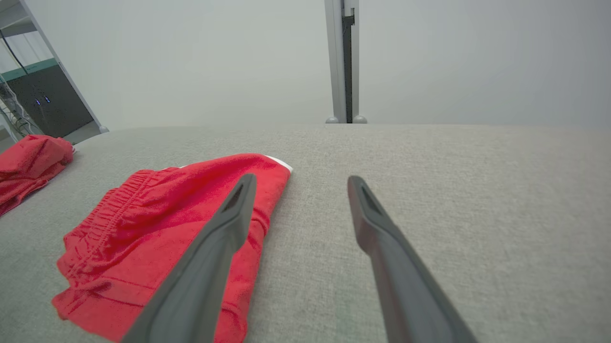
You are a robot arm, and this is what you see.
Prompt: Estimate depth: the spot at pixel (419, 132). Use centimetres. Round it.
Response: 32 cm.

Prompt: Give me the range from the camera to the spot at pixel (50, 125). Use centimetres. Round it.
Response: 142 cm.

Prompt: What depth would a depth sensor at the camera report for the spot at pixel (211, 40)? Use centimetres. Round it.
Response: 63 cm.

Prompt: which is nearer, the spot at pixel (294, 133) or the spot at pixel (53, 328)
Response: The spot at pixel (53, 328).

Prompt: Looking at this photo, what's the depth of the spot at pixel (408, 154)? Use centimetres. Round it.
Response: 27 cm.

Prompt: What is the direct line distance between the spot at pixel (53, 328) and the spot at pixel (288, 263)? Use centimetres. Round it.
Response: 18 cm.

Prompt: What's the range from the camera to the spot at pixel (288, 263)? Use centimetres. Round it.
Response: 17 cm.

